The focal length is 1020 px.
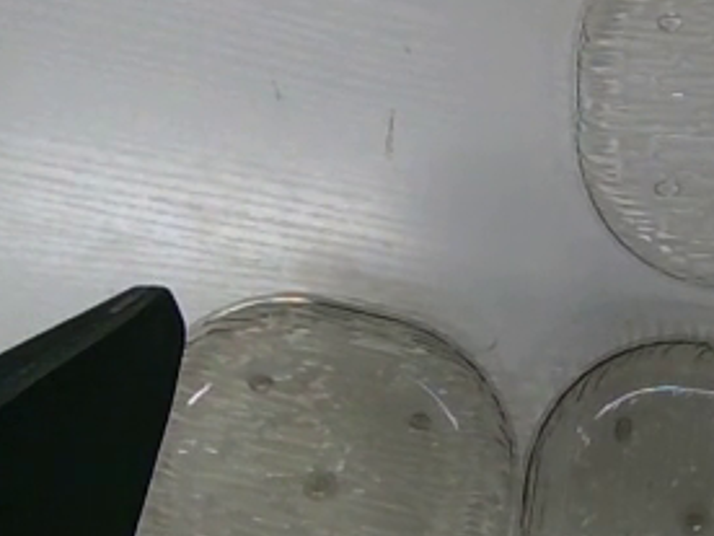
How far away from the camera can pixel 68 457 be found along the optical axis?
0.12m

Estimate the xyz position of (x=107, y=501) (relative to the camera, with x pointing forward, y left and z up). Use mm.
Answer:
(132, 30, -29)

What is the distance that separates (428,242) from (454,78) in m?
0.06

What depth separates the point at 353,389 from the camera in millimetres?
395

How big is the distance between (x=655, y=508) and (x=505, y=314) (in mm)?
95

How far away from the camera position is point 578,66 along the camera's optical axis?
0.39 m

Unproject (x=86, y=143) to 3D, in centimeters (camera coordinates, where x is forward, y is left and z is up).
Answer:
(40.1, 10.2, 4.8)

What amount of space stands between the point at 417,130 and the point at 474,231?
0.147ft

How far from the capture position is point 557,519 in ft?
1.28

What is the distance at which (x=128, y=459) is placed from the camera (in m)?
0.14

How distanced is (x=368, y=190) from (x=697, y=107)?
5.20 inches

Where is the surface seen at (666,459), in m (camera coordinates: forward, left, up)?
(0.386, -0.120, -0.074)

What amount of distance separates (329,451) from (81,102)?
0.16m

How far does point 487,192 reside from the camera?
389mm

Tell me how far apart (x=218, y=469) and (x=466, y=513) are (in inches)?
3.77

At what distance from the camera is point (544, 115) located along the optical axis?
1.269 ft

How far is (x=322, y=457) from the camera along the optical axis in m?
0.40

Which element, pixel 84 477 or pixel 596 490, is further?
pixel 596 490

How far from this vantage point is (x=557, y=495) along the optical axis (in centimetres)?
38.9

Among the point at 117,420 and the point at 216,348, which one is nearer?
the point at 117,420
